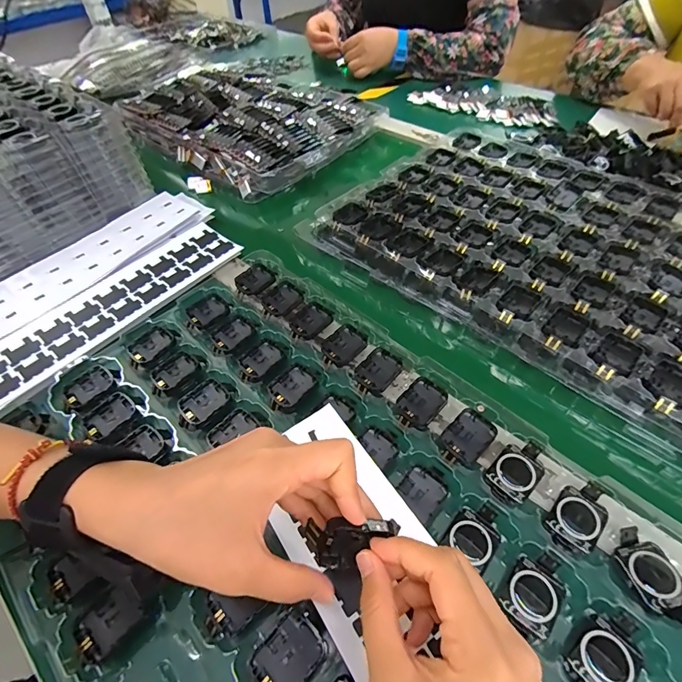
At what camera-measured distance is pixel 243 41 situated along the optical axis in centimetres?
105.1

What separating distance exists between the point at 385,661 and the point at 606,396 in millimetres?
283

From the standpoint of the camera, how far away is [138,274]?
0.470m

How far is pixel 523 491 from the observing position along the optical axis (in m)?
0.296

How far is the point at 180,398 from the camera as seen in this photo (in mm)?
350

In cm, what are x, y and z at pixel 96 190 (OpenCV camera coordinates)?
(-31.2, -19.2, 50.4)

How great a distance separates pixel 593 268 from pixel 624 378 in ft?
0.480

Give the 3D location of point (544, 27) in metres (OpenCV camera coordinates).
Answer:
(0.981, -1.513, 1.907)

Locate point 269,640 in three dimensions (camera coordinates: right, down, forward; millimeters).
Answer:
(-44, 185, 243)

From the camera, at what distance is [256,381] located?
36.0 centimetres

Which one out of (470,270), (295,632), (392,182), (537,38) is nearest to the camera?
(295,632)

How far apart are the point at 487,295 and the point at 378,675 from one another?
32.2cm

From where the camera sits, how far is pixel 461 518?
287 millimetres

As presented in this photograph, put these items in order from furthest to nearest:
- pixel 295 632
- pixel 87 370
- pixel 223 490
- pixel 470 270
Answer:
1. pixel 470 270
2. pixel 87 370
3. pixel 295 632
4. pixel 223 490

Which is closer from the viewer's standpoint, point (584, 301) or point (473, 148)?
point (584, 301)

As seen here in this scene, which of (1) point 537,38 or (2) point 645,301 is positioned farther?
(1) point 537,38

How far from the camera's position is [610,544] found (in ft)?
0.905

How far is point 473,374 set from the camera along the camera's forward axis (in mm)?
442

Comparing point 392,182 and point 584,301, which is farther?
point 392,182

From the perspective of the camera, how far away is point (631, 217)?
47.2 cm

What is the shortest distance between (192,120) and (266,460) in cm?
69.5

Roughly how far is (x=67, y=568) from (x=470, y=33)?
107.6 cm

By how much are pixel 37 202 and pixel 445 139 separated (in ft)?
1.849
